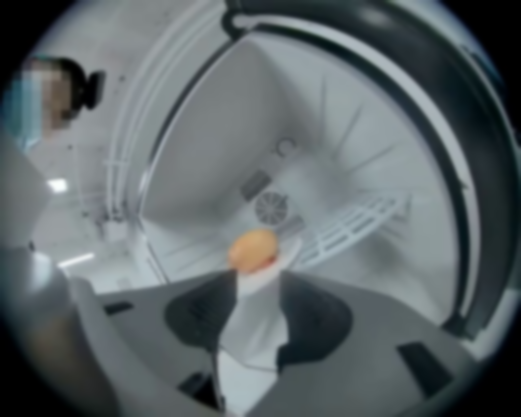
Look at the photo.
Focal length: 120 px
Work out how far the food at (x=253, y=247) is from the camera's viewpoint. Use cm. Roughly 16.2 cm
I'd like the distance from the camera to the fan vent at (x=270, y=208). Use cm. Roughly 30.7 cm
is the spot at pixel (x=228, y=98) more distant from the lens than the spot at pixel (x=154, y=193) No
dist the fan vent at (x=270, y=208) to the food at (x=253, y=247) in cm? Roughly 16.0 cm
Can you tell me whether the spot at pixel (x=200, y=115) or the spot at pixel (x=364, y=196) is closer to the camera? The spot at pixel (x=200, y=115)
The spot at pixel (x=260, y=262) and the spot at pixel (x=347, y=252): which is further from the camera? The spot at pixel (x=347, y=252)
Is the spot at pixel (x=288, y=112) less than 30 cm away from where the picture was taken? Yes
